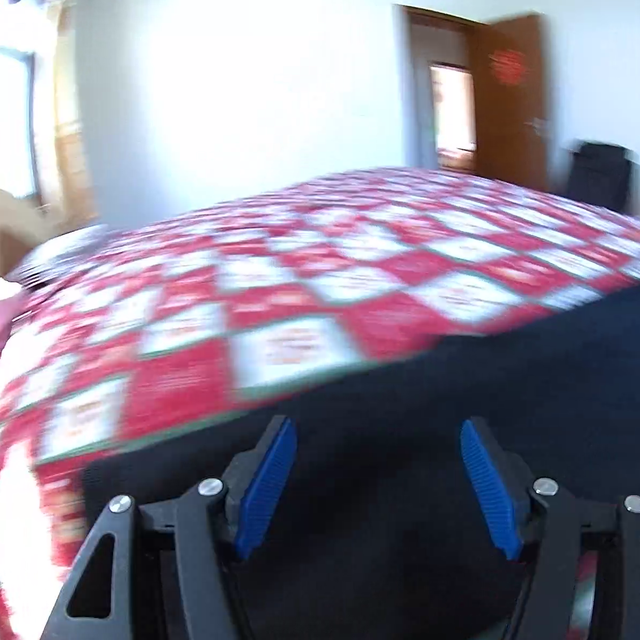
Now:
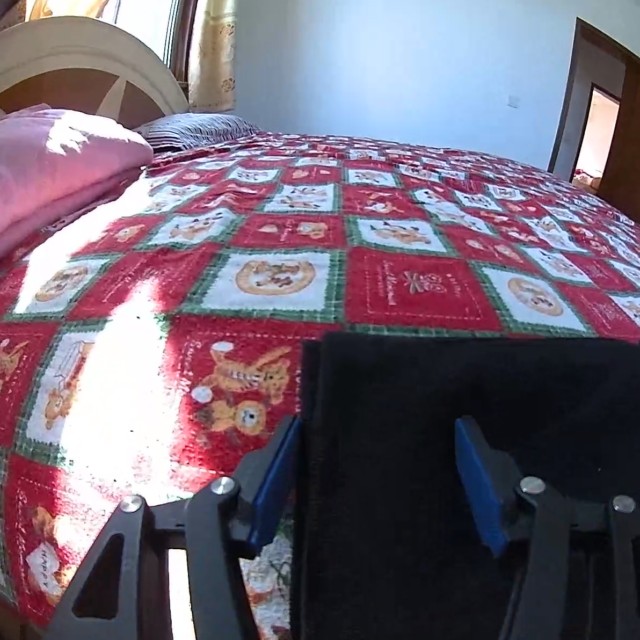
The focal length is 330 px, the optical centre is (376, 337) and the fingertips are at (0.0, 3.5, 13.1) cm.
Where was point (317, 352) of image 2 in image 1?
[84, 481]
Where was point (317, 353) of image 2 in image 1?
[84, 482]
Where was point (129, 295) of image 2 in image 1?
[7, 460]
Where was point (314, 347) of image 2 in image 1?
[84, 478]
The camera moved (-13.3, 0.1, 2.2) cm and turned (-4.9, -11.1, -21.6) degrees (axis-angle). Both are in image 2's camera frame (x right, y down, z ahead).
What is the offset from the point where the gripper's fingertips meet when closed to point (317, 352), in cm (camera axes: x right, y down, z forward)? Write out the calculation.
Same point in image 1: (84, 481)
Lens distortion: too large to triangulate
Depth ≈ 14.3 cm
Right of the camera = (x - centre x) × depth / focal length = (317 - 376) × 14.3 / 330 = -2.6 cm
Down from the camera = (y - centre y) × depth / focal length = (352 - 337) × 14.3 / 330 = 0.7 cm
Offset = (right, down, depth) - fingertips = (-2.6, 0.7, 14.3) - (0.0, 3.5, 13.1) = (-2.6, -2.8, 1.2) cm
If I closed now, would that point be between the fingertips? no
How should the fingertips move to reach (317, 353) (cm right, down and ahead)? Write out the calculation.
Same point in image 1: (84, 482)
Lens distortion: too large to triangulate
Depth ≈ 14.3 cm
Right of the camera = (x - centre x) × depth / focal length = (317 - 376) × 14.3 / 330 = -2.6 cm
Down from the camera = (y - centre y) × depth / focal length = (353 - 337) × 14.3 / 330 = 0.7 cm
Offset = (right, down, depth) - fingertips = (-2.6, 0.7, 14.3) - (0.0, 3.5, 13.1) = (-2.6, -2.8, 1.2) cm
If I closed now, would that point be between the fingertips? no
